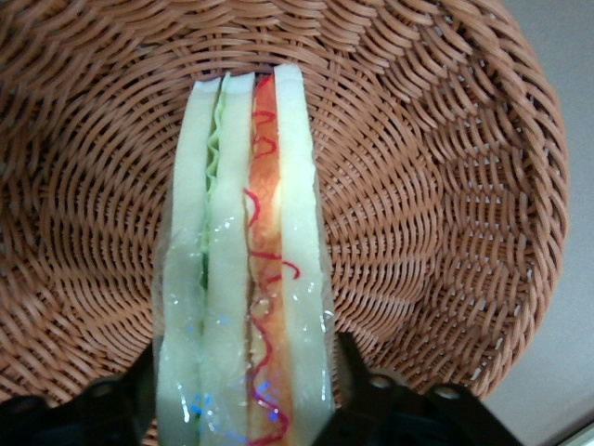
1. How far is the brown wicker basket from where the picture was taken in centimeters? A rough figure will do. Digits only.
17
